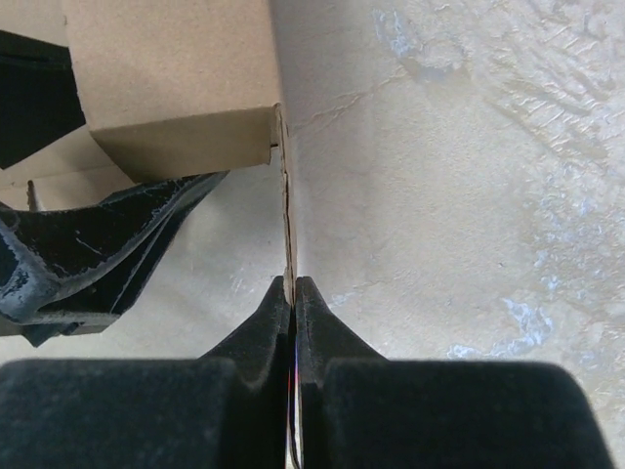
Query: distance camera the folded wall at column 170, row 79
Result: 0.109m.
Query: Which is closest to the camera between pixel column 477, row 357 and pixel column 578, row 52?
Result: Pixel column 578, row 52.
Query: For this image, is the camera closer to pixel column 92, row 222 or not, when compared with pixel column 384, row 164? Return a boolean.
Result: True
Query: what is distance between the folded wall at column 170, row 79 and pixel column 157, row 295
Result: 0.150m.
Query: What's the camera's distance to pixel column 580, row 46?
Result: 0.195m.
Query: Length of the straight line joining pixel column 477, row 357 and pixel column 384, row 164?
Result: 0.114m.
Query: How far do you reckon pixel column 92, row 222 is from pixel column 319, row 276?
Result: 0.130m.
